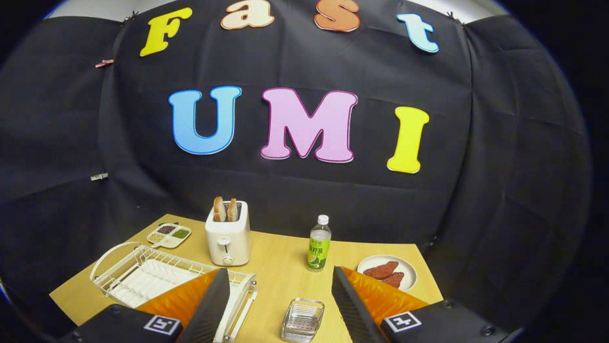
The camera's distance to the wooden table at (278, 268) comes out to 60.3 centimetres.
Measured from the camera, the small sectioned dish at (169, 236) sits behind the green-labelled bottle at (318, 244) by 9.3 centimetres.
The camera depth at the white toaster at (228, 236) is 54.7 centimetres.
Looking through the camera, the spot at pixel (351, 91) is about 75.9 centimetres away.
From where the picture was taken, the spot at pixel (173, 247) is about 60.8 centimetres away.
In camera coordinates, the spot at pixel (288, 341) has a depth of 31.9 centimetres.
